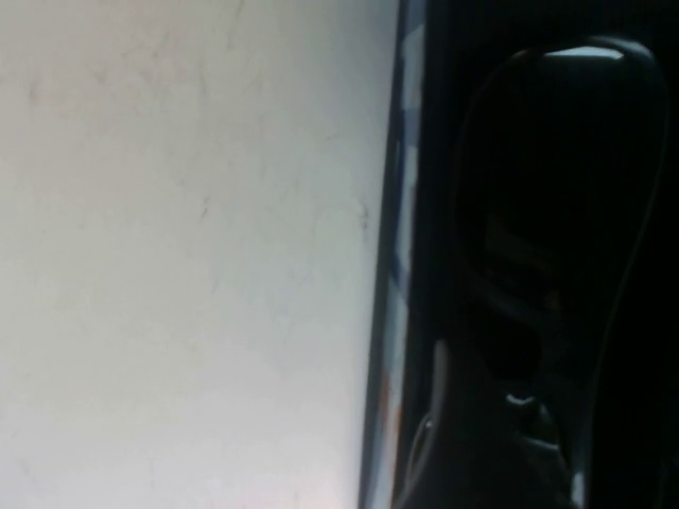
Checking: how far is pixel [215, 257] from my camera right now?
16.6 centimeters
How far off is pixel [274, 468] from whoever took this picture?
18.1 centimeters
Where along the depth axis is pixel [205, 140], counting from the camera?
15.9 centimeters
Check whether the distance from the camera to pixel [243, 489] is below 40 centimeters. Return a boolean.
true
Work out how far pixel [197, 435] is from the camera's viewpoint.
17.7 centimeters
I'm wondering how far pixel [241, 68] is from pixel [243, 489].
11.5 centimeters
